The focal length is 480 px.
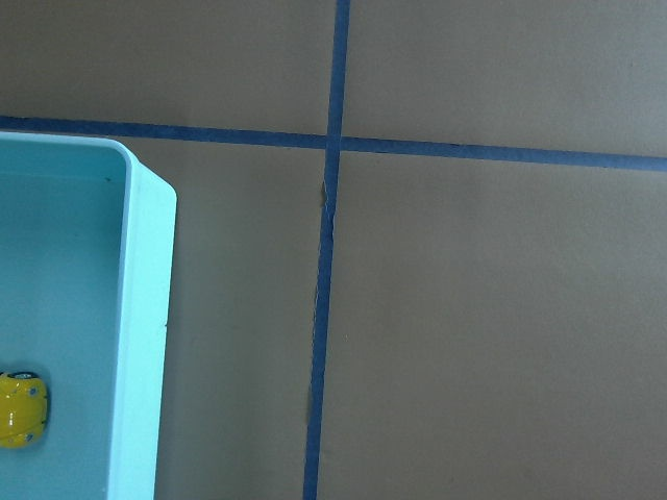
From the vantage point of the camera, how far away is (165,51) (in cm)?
35.6

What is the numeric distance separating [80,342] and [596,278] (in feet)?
1.258

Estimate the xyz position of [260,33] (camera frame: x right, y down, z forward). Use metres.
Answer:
(-0.055, -0.159, 0.356)

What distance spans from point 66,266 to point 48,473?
0.153 metres

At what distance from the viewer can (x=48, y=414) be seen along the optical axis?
13.86 inches

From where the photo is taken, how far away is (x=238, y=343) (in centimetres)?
35.5

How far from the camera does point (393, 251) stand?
1.171 ft

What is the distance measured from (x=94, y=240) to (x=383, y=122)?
229 millimetres

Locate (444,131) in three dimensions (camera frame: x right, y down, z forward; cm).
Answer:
(8.1, -8.7, 35.8)

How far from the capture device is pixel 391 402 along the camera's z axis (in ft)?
1.169

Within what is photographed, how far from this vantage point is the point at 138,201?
262 millimetres

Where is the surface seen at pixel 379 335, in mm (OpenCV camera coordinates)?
(33, 65, 356)

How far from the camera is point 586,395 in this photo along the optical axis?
0.358 m

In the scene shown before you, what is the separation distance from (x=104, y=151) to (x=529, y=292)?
0.299 metres

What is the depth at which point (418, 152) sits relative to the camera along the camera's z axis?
35.7cm

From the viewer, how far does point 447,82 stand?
0.358 metres

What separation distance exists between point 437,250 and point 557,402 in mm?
144

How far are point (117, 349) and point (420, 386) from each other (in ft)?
0.695
